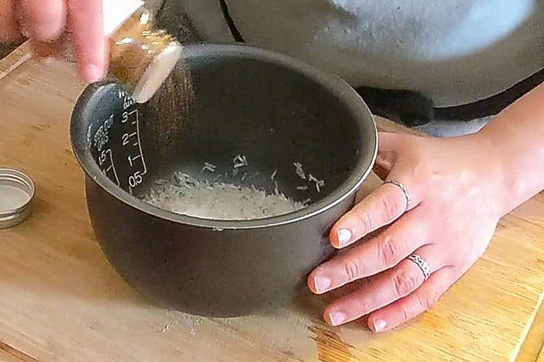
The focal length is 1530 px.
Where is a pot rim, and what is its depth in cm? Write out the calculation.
Position in the image: (237, 224)
Edge pixels: (72, 149), (378, 137)
Span in pixels = sqrt((378 - 72)^2 + (149 - 137)^2) = 306 px
Physical span ≈ 18.5 cm
Depth = focal length * physical span / span in pixels = 1530 * 18.5 / 306 = 92.5 cm
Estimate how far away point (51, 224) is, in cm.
99.7
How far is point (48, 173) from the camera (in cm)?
103.7
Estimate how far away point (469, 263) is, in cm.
98.9
